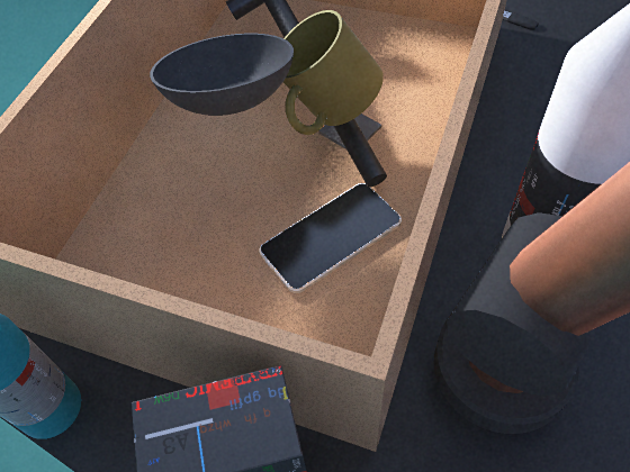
Estimate how far from the lens the box at (222, 445) is. 39.2 centimeters
If I'm looking through this camera, how far away is the spot at (5, 395)? 48.0 centimeters
Is the spot at (389, 50) more than 40 centimeters from where the picture was taken? yep
Guess how far the phone at (329, 237) is from the lens. 66.3 centimeters
What's the depth of the plug at (520, 20) in this frame? 85.0 centimeters
Quick one: depth of the spot at (363, 410)? 46.9 centimeters
